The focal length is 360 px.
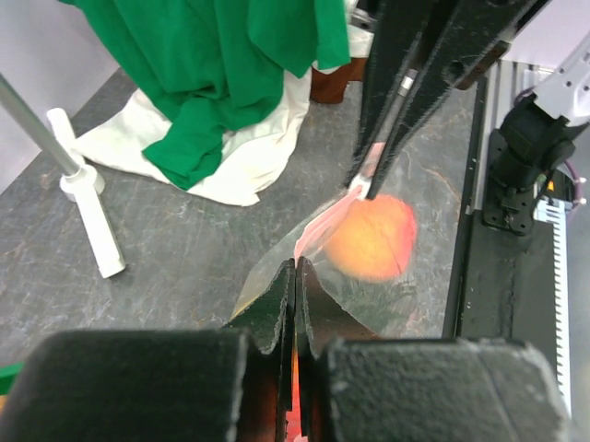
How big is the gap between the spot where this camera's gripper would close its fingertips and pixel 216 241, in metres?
0.396

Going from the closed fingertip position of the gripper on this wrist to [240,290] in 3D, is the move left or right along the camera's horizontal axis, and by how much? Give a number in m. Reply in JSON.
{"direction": "left", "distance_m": 0.079}

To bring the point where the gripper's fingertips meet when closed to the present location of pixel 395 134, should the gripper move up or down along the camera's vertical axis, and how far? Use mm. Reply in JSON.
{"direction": "up", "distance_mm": 61}

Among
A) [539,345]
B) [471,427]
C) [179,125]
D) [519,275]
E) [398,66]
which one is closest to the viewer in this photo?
[471,427]

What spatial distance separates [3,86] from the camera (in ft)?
1.345

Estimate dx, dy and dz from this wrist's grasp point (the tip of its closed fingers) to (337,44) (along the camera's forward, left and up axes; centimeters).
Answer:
(20.4, -3.9, 19.4)

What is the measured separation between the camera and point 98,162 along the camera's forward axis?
23.46 inches

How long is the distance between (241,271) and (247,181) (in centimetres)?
14.3

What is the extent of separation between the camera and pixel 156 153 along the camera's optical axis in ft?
1.870

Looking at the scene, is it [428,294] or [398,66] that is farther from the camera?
[428,294]

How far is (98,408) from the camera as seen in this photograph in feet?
0.098

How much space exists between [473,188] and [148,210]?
1.666 feet

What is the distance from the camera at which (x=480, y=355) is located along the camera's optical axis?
32 mm

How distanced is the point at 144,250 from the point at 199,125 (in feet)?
0.680

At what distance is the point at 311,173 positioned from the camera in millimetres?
586

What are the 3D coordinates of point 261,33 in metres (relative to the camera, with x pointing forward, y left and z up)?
(0.402, 0.044, 0.212)

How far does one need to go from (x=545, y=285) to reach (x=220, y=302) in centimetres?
43.3

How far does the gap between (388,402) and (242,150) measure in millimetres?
569

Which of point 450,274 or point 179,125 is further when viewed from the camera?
point 179,125

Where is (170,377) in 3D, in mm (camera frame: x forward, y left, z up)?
(31, 11, -14)

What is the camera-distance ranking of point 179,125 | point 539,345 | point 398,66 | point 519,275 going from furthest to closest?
point 179,125, point 519,275, point 539,345, point 398,66

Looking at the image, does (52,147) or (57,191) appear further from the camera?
(57,191)

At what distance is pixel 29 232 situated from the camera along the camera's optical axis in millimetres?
541

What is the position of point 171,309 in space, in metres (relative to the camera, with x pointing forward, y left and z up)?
(0.475, 0.169, -0.115)

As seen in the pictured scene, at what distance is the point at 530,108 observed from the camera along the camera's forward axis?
1.474 feet

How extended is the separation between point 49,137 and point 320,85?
0.414m

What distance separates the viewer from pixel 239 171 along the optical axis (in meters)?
0.564
